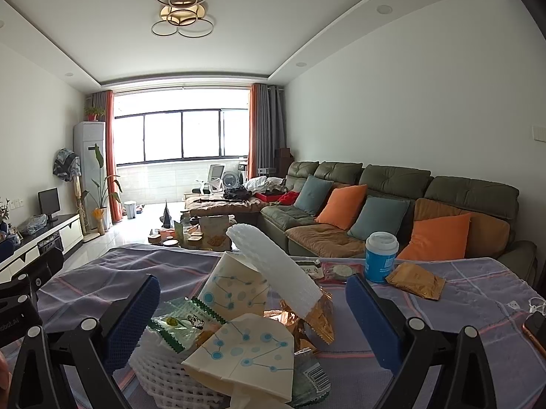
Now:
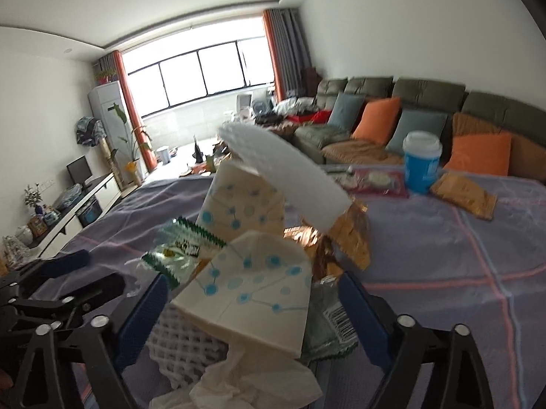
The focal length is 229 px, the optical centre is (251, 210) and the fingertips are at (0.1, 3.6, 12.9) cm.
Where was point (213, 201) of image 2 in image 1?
[216, 286]
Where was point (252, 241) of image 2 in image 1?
[251, 322]
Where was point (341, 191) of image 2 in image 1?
[314, 286]
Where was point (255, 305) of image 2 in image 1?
[257, 367]
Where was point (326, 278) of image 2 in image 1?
[302, 350]
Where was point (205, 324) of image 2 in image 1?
[217, 380]
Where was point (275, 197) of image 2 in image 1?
[262, 287]
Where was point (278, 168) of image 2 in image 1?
[274, 269]
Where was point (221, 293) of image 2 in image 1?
[226, 358]
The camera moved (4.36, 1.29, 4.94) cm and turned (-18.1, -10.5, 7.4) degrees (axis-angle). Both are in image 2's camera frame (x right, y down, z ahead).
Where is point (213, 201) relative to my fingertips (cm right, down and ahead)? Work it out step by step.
Same point in image 1: (216, 286)
Lens distortion: small
With the camera's turn undone = (216, 286) rotated by (18.1, 10.5, -7.4) degrees = (264, 212)
Parallax in x = 264 - 213 = 51 px
Pixels from centre = 264 - 251 = 13 px
Depth = (focal length * move right - pixels from centre * move ahead) / parallax = (229 * 4.36 - 13 * 4.94) / 51 = (998.44 - 64.22) / 51 = 934.22 / 51 = 18.3 cm
Right of the camera = (x - centre x) * depth / focal length = (213 - 251) * 18.3 / 229 = -3.0 cm
Down from the camera = (y - centre y) * depth / focal length = (201 - 210) * 18.3 / 229 = -0.7 cm
Offset = (right, down, depth) - fingertips = (-3.0, -0.7, 18.3) - (0.1, 3.6, 12.9) = (-3.1, -4.3, 5.4) cm
Between the fingers? no
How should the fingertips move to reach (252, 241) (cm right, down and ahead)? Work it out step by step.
Same point in image 1: (251, 322)
Lens distortion: small
With the camera's turn undone = (251, 322) rotated by (18.1, 10.5, -7.4) degrees = (301, 240)
Parallax in x = 301 - 252 = 49 px
Pixels from centre = 301 - 251 = 50 px
Depth = (focal length * move right - pixels from centre * move ahead) / parallax = (229 * 4.36 - 50 * 4.94) / 49 = (998.44 - 247) / 49 = 751.44 / 49 = 15.3 cm
Right of the camera = (x - centre x) * depth / focal length = (252 - 251) * 15.3 / 229 = 0.1 cm
Down from the camera = (y - centre y) * depth / focal length = (241 - 210) * 15.3 / 229 = 2.1 cm
Offset = (right, down, depth) - fingertips = (0.1, 2.1, 15.3) - (0.1, 3.6, 12.9) = (0.0, -1.5, 2.4) cm
Between the fingers? no
